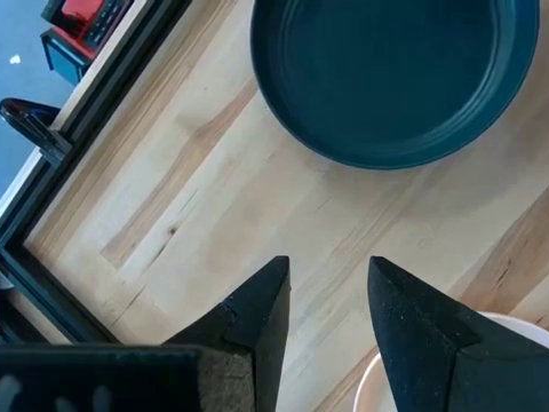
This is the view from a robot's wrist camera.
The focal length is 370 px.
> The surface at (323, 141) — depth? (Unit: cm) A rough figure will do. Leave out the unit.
28
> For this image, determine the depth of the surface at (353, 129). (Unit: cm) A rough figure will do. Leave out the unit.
28
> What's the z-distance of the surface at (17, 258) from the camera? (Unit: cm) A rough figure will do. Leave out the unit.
36
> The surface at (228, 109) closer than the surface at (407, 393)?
no
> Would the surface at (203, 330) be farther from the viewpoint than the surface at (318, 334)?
no
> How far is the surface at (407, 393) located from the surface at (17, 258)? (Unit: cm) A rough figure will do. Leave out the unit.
39
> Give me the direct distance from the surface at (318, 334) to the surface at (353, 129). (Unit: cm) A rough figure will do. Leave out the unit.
17
